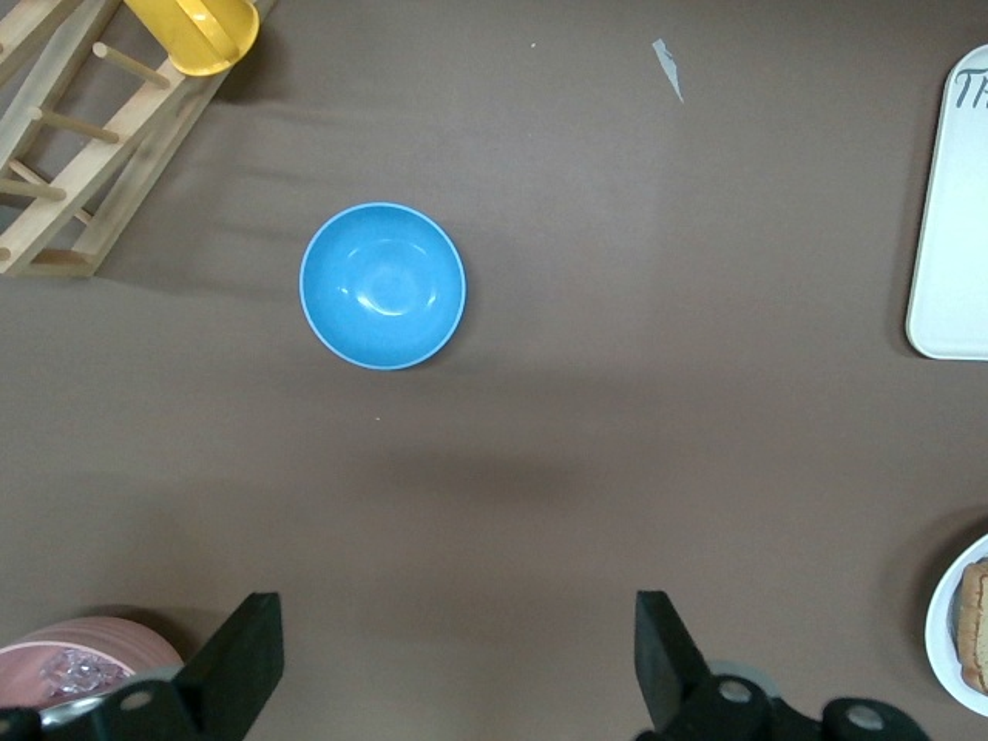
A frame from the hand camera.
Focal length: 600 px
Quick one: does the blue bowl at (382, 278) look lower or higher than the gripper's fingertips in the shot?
higher
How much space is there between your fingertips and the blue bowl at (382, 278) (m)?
0.396 metres
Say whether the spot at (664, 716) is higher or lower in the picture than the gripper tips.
lower
